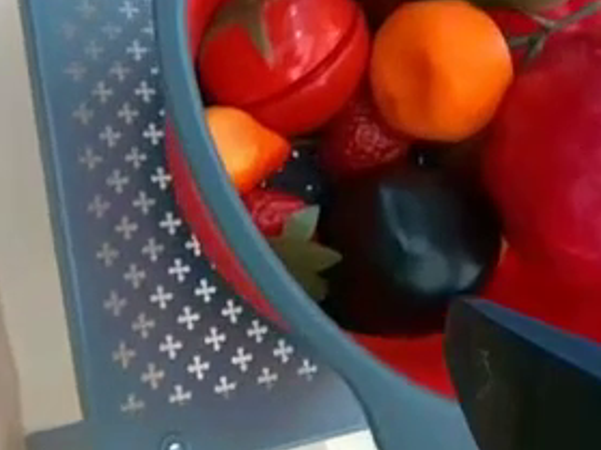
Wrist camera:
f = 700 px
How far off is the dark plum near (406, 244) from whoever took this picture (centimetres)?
around 21.2 cm

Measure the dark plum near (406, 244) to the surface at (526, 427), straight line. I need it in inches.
around 4.7 in

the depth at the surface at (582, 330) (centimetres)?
around 22.6 cm

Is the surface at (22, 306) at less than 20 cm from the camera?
nope

